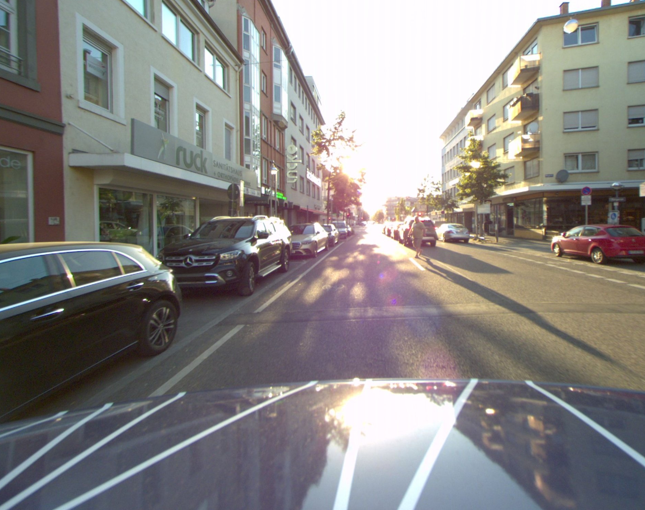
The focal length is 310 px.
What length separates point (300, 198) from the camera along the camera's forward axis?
30930 millimetres

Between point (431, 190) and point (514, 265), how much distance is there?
34.8 m

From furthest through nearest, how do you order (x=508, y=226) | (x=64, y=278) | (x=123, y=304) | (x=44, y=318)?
(x=508, y=226) > (x=123, y=304) > (x=64, y=278) > (x=44, y=318)

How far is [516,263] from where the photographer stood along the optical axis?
36.2ft

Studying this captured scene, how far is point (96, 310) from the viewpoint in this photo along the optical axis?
3489 mm

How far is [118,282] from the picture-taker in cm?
404

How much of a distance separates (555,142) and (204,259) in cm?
2485

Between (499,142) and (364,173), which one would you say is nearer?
(364,173)

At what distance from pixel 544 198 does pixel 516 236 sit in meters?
5.23

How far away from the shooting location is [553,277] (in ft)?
26.6

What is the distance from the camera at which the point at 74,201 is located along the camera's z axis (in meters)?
8.18

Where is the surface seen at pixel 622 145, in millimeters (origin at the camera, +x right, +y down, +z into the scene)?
(20968, -7525, 18060)

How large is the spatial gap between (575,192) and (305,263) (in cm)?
2053

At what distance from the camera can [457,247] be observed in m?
17.6

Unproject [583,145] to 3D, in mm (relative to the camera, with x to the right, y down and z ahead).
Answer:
(18778, -7760, 19035)

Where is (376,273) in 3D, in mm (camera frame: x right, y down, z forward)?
(1777, 564, 9729)

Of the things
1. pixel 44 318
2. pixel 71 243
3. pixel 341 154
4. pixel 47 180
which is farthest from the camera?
pixel 341 154

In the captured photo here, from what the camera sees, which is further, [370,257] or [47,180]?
[370,257]

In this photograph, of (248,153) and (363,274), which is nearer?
(363,274)

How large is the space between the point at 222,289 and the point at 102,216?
472 cm

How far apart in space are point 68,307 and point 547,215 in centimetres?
3097

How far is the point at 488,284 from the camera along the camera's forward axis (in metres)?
7.40

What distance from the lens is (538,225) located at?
24.7 meters
